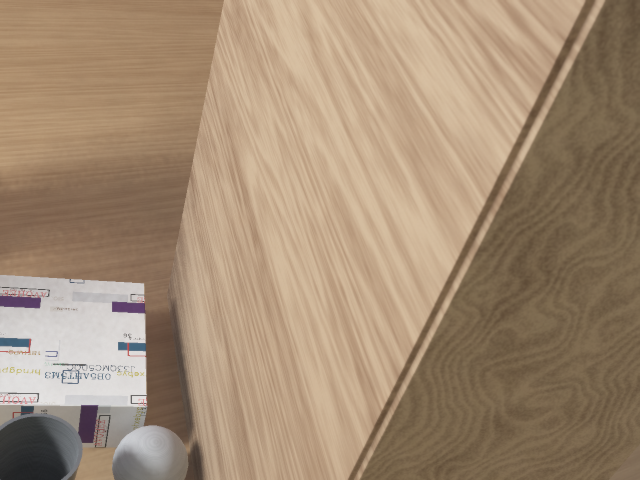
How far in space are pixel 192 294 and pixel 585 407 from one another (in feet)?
1.504

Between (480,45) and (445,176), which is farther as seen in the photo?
(445,176)

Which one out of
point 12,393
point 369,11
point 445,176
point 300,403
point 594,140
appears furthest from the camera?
point 12,393

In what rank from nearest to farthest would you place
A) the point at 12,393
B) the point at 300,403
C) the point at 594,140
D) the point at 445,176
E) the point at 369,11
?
the point at 594,140, the point at 445,176, the point at 369,11, the point at 300,403, the point at 12,393

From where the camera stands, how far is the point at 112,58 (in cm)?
128.5

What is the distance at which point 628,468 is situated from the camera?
2.950 feet

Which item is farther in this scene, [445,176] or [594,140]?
[445,176]

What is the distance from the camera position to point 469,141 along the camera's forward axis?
0.989ft

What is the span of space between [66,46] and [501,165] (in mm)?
1138

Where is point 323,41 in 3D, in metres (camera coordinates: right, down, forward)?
(0.002, -0.114, 0.454)

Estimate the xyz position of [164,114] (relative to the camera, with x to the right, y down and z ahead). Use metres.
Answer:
(-0.236, -0.190, 1.200)

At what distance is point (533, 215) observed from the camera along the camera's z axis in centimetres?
29.5

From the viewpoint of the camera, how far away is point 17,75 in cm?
117.7

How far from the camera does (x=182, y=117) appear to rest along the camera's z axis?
120.7cm

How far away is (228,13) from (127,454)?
38.8 centimetres

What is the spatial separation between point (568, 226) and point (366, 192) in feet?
0.375

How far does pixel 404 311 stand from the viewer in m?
0.348

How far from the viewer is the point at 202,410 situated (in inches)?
28.43

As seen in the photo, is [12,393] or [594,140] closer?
[594,140]

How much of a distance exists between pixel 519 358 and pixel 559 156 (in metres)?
0.116

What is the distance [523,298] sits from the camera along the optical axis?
32.9cm

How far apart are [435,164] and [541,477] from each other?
21.9 cm

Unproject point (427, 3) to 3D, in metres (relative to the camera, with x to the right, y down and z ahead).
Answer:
(0.046, -0.101, 0.337)
